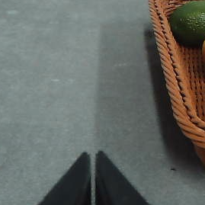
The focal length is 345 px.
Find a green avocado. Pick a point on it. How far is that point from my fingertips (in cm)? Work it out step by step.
Where the fingertips would meet: pixel (96, 161), depth ≈ 12.3 cm
Green avocado: pixel (195, 20), depth ≈ 40.3 cm
Forward = object depth − fingertip depth = 40.3 − 12.3 = 28.0 cm
Right of the fingertips ≈ 11.8 cm
Down from the fingertips ≈ -9.8 cm
Straight-line distance = √(forward² + right² + down²) = √(28.0² + 11.8² + (-9.8)²) = 31.9 cm
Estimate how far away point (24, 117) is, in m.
0.325
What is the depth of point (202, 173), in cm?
27.0
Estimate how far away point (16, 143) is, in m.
0.295
